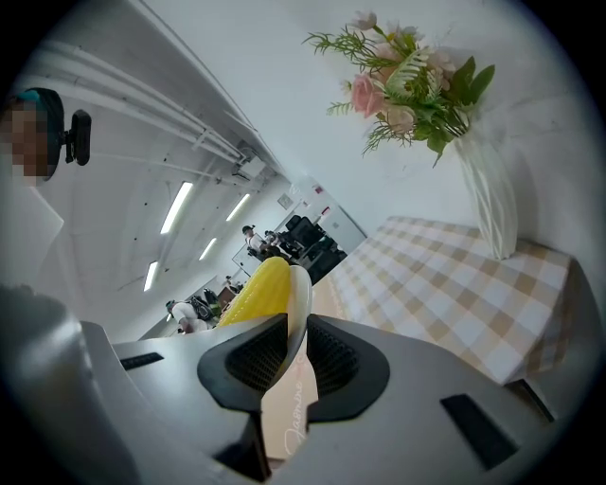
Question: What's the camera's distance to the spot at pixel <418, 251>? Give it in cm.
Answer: Depth: 30.0 cm.

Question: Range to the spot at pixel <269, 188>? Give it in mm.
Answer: Approximately 4542 mm.

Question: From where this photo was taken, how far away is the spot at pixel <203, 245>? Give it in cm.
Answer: 454.7 cm.

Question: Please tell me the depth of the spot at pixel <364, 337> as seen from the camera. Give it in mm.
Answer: Roughly 67 mm from the viewpoint.

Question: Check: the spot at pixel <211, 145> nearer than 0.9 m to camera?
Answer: No.

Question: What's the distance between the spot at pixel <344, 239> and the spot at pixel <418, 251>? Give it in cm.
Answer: Just about 125.2 cm.

